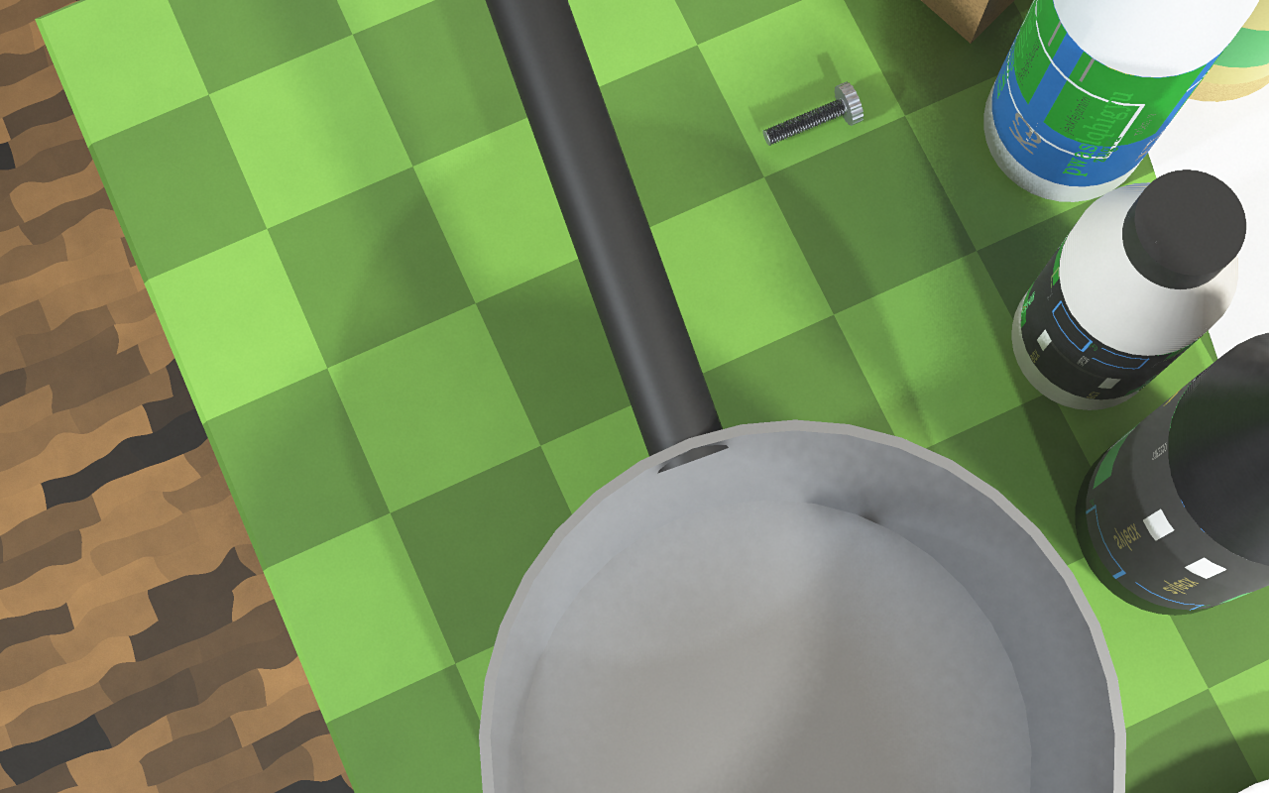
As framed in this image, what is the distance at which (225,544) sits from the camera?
4.688 feet

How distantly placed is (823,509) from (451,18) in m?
0.213

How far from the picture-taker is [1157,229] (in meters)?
0.485

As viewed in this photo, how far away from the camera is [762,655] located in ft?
1.871

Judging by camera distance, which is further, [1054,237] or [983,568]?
[1054,237]

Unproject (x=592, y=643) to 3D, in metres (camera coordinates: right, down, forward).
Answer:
(-0.013, 0.078, 0.571)

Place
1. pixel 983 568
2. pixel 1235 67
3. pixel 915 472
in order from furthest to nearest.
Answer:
pixel 1235 67 → pixel 983 568 → pixel 915 472

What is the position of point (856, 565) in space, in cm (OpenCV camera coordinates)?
(7.1, 5.4, 57.7)

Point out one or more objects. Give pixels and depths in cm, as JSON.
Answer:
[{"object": "bottle", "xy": [1130, 288], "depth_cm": 50.3}]

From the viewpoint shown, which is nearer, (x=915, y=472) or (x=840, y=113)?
(x=915, y=472)

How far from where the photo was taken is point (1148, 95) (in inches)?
20.55

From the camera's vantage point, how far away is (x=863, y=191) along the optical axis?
0.611m

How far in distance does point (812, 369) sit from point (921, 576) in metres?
0.077

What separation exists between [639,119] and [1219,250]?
0.695ft

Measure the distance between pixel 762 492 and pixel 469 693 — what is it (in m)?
0.112

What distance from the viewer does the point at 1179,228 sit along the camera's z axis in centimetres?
48.5

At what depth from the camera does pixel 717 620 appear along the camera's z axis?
0.573m

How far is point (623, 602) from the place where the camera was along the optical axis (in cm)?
57.4
